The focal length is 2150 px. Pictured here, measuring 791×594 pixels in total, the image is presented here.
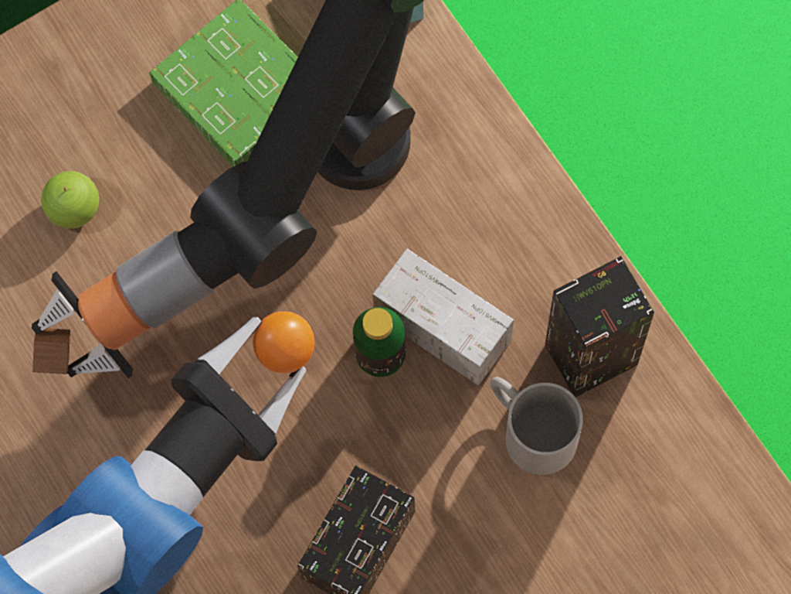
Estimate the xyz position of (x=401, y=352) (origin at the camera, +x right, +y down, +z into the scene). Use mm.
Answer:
(6, 58, 2259)

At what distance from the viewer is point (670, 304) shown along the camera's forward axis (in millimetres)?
3173

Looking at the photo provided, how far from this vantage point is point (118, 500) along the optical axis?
2.060 m

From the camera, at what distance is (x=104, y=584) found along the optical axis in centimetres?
204.0

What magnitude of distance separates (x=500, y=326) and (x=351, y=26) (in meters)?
0.387

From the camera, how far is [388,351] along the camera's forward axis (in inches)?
87.62

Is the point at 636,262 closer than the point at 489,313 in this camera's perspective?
No

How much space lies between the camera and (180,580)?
2.241 m

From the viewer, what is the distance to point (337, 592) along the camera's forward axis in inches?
86.35

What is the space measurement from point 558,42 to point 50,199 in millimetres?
1203

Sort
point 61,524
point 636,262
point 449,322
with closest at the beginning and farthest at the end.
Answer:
point 61,524
point 449,322
point 636,262

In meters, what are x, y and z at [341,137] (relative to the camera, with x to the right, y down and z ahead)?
(-0.057, -0.167, 2.253)

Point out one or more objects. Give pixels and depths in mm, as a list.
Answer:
- mug (540, 425): 2279 mm
- bottle (379, 341): 2214 mm

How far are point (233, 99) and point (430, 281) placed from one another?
1.040ft

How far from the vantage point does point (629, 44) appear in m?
3.301

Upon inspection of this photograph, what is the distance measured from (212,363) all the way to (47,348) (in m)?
0.183

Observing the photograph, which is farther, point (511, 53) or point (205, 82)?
point (511, 53)

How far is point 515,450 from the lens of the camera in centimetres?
222.3
